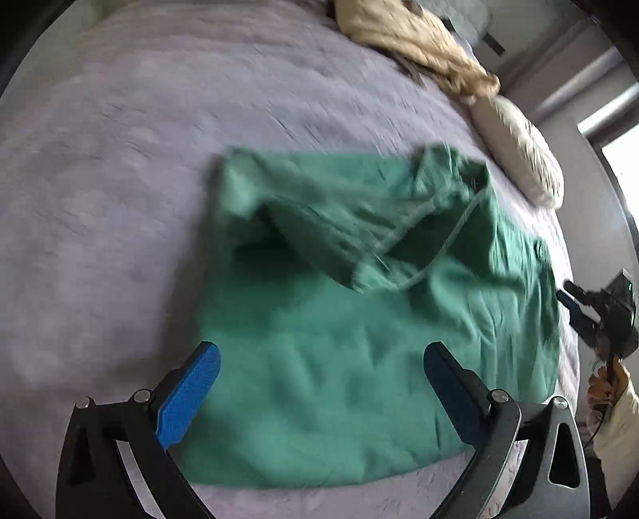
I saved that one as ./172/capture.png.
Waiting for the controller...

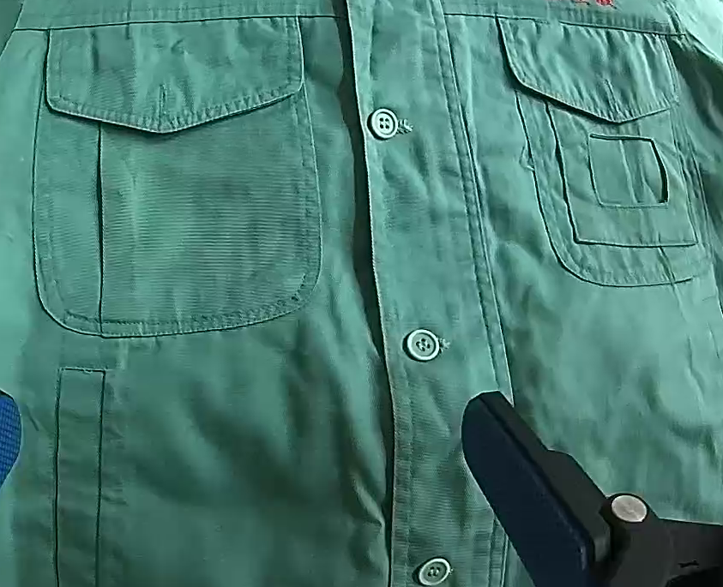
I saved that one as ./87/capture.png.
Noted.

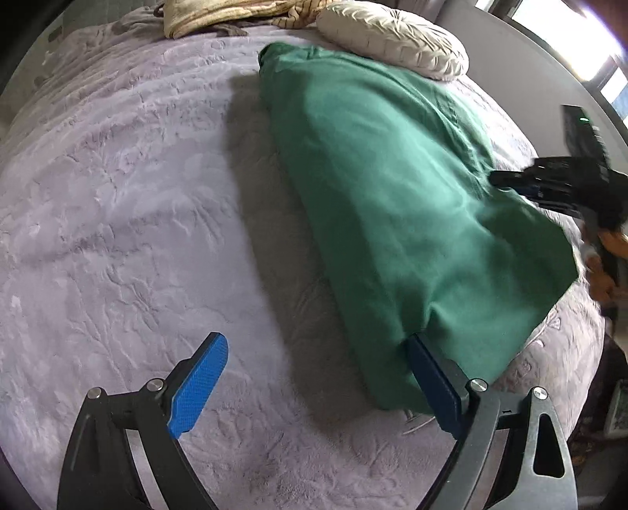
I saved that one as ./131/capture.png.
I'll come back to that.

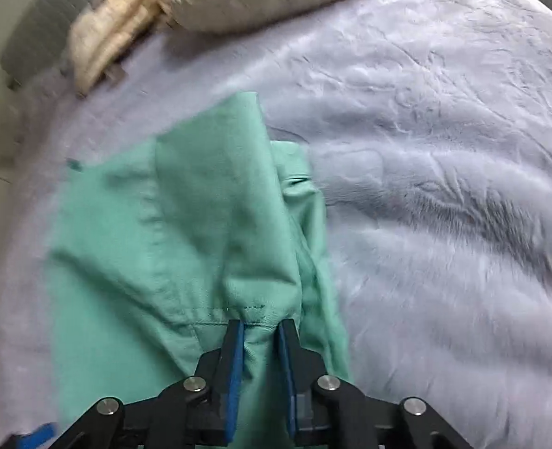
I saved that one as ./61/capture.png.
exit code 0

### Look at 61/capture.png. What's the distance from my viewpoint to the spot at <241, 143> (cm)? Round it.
From where the picture was taken, the spot at <241, 143> is about 16 centimeters away.

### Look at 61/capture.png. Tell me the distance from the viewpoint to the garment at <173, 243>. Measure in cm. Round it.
The camera is separated from the garment at <173, 243> by 17 centimeters.

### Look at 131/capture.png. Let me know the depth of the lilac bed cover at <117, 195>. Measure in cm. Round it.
The z-distance from the camera to the lilac bed cover at <117, 195> is 16 centimeters.

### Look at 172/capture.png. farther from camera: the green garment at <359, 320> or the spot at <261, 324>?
Given the green garment at <359, 320> and the spot at <261, 324>, the farther one from the lens is the green garment at <359, 320>.

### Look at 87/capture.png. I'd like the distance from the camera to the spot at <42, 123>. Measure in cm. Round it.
The distance from the camera to the spot at <42, 123> is 22 centimeters.

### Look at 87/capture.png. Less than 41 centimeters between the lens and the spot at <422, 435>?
yes

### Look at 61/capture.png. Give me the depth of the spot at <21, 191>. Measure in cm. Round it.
Along the camera's viewing axis, the spot at <21, 191> is 65 centimeters out.

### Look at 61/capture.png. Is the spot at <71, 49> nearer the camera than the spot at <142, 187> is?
no

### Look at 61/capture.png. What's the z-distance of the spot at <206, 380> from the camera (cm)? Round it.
The camera sees the spot at <206, 380> at a depth of 8 centimeters.

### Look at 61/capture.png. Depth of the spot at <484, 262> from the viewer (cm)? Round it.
Relative to the camera, the spot at <484, 262> sits at a depth of 13 centimeters.

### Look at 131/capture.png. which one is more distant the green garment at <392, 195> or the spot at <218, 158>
Between the green garment at <392, 195> and the spot at <218, 158>, the more distant from the lens is the spot at <218, 158>.

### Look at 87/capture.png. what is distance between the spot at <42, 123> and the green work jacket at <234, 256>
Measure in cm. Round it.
As the crow flies, the spot at <42, 123> to the green work jacket at <234, 256> is 12 centimeters.

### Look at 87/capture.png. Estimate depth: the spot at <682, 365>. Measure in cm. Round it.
The photo places the spot at <682, 365> at a depth of 26 centimeters.

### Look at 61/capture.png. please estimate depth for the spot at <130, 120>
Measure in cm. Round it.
The camera sees the spot at <130, 120> at a depth of 38 centimeters.

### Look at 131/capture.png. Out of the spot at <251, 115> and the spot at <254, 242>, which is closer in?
Of the two, the spot at <251, 115> and the spot at <254, 242>, the one nearest the camera is the spot at <254, 242>.

